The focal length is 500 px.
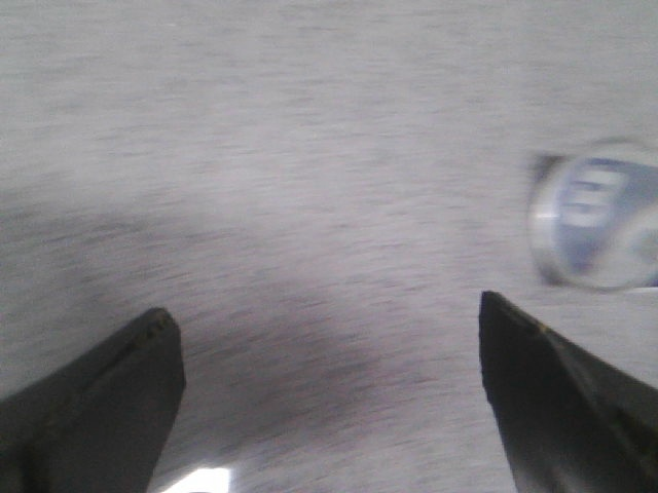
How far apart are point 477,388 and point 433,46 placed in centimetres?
18.1

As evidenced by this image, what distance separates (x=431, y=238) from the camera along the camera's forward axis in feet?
0.807

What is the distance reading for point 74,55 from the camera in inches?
7.93

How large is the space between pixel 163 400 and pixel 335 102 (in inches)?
6.92

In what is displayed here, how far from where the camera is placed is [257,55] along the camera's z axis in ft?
0.772

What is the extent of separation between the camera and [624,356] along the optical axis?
27.7cm

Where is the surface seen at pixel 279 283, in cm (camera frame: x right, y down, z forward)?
(-2.1, 2.5, 21.0)

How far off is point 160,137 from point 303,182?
0.063m

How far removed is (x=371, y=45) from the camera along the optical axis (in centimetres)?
26.4

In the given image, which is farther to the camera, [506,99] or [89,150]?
[506,99]

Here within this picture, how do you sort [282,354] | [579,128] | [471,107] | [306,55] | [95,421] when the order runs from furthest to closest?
[579,128]
[471,107]
[306,55]
[282,354]
[95,421]

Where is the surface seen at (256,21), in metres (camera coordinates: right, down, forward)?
(-0.035, -0.096, 0.240)

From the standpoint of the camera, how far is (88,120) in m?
0.197

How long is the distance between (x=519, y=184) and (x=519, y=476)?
0.673 ft

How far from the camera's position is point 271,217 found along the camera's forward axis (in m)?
0.217

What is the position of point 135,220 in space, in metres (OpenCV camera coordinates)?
(-0.075, -0.001, 0.194)

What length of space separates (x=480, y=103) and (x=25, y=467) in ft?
0.882

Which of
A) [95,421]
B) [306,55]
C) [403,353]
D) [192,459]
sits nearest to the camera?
[95,421]

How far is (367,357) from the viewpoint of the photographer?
0.714ft

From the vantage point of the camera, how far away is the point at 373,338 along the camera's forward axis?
0.221 meters

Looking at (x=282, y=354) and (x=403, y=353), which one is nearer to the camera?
(x=282, y=354)

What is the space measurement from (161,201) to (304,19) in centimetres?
11.9

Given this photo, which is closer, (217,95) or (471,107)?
(217,95)
